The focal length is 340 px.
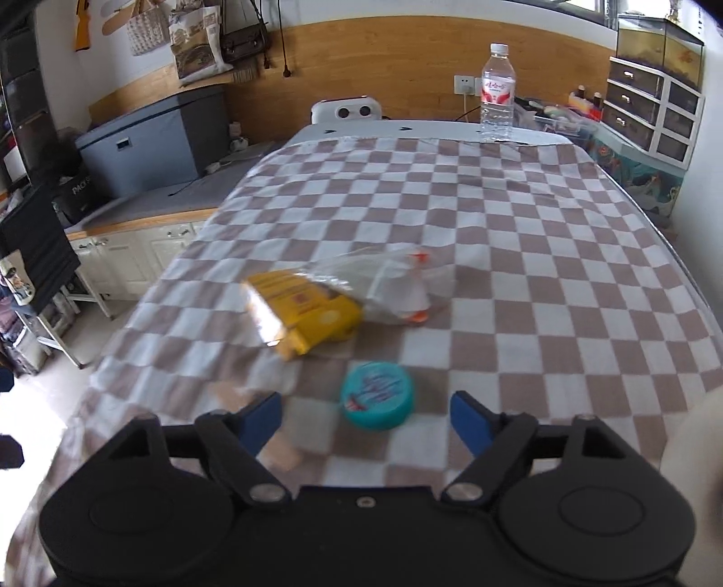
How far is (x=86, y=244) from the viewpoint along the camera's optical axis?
1.197 m

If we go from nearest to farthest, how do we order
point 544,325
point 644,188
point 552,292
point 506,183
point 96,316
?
1. point 544,325
2. point 552,292
3. point 506,183
4. point 644,188
5. point 96,316

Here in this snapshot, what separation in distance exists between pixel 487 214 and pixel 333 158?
29.8cm

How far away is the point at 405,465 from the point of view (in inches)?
7.78

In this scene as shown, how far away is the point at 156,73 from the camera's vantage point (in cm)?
109.7

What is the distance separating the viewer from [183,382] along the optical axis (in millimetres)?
250

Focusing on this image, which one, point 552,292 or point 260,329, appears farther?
point 552,292

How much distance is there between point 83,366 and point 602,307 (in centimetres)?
189.5

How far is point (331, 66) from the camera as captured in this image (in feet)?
3.627

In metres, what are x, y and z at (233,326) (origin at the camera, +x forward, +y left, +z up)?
(0.291, 0.123, -0.011)

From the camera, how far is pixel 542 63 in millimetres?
951

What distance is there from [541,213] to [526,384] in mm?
273

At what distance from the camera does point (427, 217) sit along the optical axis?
0.395m

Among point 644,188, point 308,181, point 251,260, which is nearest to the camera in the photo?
point 251,260

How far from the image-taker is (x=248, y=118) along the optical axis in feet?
4.238

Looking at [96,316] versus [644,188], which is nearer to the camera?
[644,188]

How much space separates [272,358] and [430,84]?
1.333 metres

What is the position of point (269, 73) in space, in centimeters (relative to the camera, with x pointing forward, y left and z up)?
(113.3, 42.8, 103.3)

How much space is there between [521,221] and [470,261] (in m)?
0.122

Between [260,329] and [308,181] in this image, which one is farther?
[308,181]

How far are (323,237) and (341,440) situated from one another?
0.795 ft

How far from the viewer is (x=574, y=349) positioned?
246 millimetres

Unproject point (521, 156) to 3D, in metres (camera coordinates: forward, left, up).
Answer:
(0.513, -0.275, 0.284)
